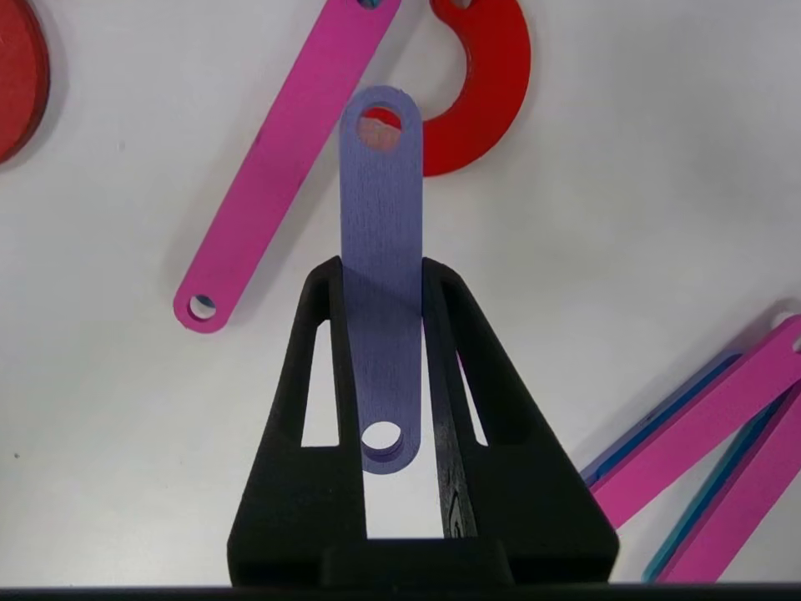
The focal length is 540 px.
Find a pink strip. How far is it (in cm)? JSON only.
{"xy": [349, 30], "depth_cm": 16.3}
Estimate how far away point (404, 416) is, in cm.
12.7
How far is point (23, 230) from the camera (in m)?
0.186
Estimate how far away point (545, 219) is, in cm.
18.8
